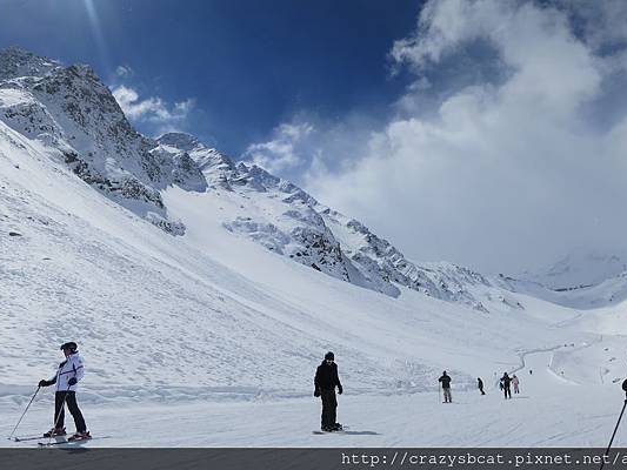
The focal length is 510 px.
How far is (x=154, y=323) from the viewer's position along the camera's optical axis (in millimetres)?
26370

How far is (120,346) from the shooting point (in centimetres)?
2163

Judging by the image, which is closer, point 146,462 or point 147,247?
point 146,462

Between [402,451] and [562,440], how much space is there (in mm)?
4224

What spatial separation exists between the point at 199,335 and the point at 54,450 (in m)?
18.3

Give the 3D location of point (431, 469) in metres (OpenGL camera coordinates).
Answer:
(1.85, -3.69, -8.06)

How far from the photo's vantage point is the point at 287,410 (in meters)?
17.5

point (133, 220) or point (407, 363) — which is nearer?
point (407, 363)

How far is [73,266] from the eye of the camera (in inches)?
1208

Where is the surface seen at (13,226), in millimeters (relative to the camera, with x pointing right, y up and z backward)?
(-18790, 546, -32703)

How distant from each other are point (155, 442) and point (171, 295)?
955 inches

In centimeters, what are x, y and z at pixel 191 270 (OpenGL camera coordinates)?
(-1302, -384, -5517)

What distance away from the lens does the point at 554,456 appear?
920cm

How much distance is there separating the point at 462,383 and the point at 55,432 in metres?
34.6

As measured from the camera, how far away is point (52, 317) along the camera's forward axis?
71.3ft

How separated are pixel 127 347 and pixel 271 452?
14110 mm

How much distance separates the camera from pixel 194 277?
46903 mm

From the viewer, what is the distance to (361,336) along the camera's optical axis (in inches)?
1991

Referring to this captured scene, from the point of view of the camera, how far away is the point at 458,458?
8.99m

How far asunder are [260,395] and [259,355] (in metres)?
6.65

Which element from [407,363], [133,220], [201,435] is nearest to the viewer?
[201,435]

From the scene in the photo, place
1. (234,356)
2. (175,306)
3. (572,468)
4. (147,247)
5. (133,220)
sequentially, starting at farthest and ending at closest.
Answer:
(133,220) → (147,247) → (175,306) → (234,356) → (572,468)

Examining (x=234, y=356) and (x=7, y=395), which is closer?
(x=7, y=395)
